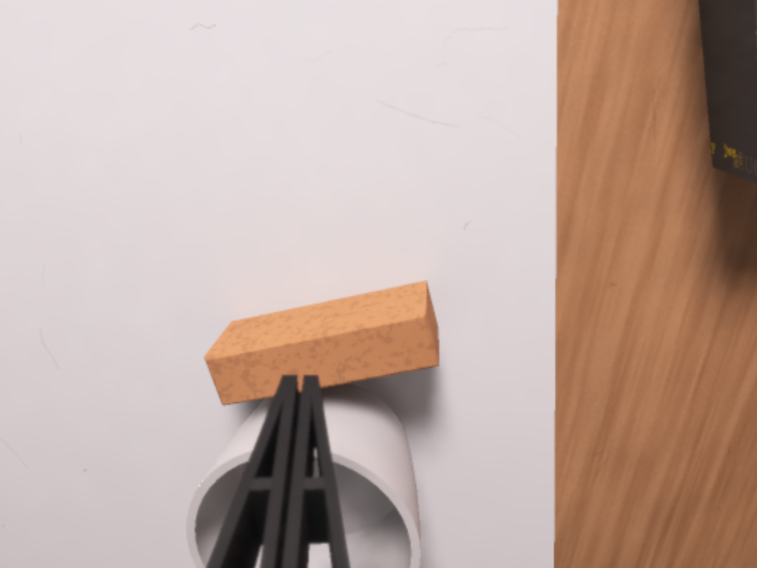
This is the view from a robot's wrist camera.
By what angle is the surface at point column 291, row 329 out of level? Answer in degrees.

90

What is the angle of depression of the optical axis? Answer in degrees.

68

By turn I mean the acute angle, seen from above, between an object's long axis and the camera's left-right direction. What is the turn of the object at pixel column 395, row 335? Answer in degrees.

15

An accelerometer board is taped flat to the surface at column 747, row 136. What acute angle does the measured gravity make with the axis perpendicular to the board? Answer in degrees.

90

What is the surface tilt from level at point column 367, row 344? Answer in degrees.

0

